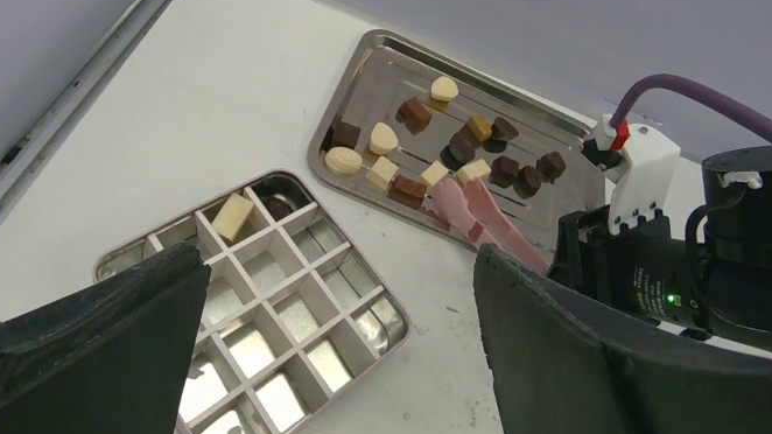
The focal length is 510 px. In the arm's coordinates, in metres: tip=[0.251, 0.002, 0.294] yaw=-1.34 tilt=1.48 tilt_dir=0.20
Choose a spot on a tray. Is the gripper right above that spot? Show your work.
Tray: pixel (304, 322)
Spot straight below the gripper: (234, 413)
Gap right in the picture ~ 0.047 m
Gap up in the picture ~ 0.072 m
Picture right, in the arm's axes = (cos(yaw), sin(yaw)) = (cos(-1.34), sin(-1.34)) = (0.229, -0.973)
Picture up, in the arm's axes = (-sin(yaw), cos(yaw)) = (0.973, 0.229)
Move = gap right * picture right + gap up * picture up = 0.047 * (0.229, -0.973) + 0.072 * (0.973, 0.229) = (0.081, -0.029) m
Target = tip + move = (0.251, 0.002) + (0.081, -0.029) = (0.332, -0.027) m
Length of the move = sqrt(0.081**2 + (-0.029)**2) = 0.086 m
Lined up (within 0.02 m)? 0.086 >= 0.02, so no
